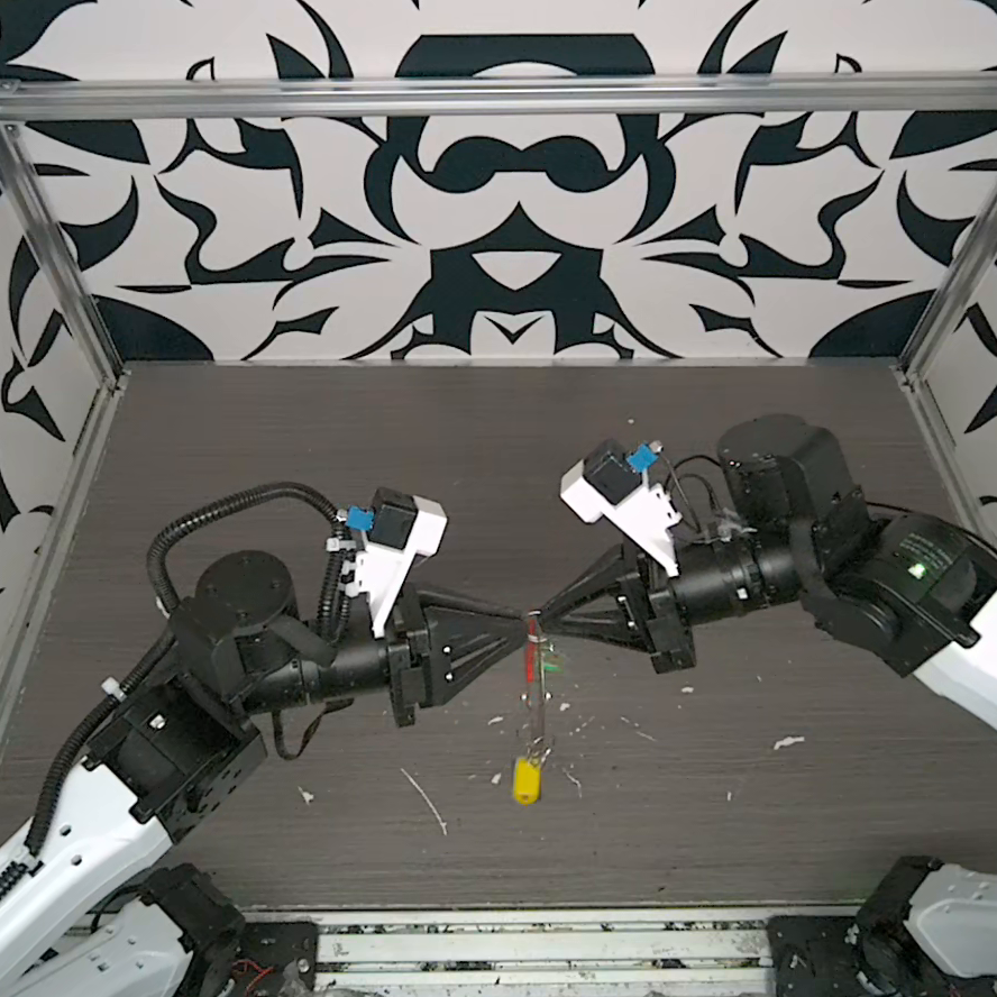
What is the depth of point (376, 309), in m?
1.200
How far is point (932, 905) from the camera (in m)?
0.630
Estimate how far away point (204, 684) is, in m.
0.523
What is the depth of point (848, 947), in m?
0.753
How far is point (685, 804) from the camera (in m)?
0.845
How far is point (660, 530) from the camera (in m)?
0.561
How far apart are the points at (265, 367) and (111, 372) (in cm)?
22.8
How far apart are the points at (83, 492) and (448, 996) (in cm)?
76.1
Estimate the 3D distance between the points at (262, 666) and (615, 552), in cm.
24.5
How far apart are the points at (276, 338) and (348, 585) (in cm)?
75.2
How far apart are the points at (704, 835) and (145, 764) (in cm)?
55.7
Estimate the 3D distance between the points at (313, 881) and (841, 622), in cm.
57.4
